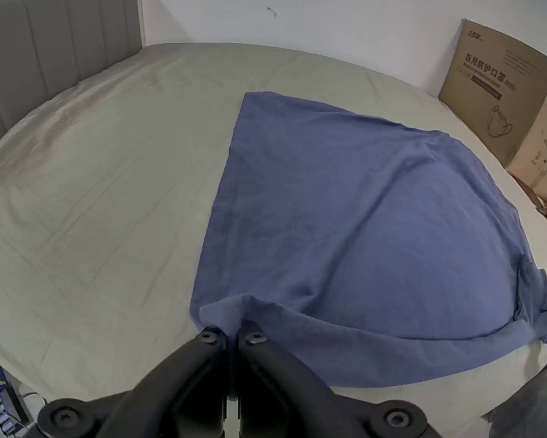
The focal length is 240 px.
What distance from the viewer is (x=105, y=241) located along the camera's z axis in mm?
178

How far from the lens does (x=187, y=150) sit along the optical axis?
0.28 metres

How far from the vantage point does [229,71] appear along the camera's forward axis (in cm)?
52.2

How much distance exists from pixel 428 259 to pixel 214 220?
0.24 meters

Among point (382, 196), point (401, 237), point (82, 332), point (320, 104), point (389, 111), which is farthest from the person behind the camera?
point (389, 111)

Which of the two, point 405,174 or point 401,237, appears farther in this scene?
point 405,174

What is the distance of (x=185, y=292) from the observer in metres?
0.17

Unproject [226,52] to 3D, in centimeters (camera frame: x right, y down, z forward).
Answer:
(-14.1, -59.1, 68.6)

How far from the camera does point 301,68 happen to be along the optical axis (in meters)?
0.64

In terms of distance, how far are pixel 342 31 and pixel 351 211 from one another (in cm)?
101.7

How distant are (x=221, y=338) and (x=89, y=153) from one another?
1.055ft

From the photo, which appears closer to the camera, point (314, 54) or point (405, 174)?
point (405, 174)

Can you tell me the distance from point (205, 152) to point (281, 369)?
26.8 centimetres

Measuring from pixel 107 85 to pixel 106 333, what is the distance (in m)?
0.58

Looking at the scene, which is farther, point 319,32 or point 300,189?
point 319,32

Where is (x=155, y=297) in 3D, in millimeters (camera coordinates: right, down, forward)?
(-90, 62, 158)

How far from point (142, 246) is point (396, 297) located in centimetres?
24.0

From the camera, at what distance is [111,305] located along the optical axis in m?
0.14

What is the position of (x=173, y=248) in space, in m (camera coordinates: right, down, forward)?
(-0.086, 0.026, 0.190)

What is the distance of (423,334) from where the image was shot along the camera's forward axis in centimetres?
17.6

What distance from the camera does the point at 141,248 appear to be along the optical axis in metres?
0.18

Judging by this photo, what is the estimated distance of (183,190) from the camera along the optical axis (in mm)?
236

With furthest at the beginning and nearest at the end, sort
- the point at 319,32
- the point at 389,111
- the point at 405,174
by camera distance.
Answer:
the point at 319,32
the point at 389,111
the point at 405,174
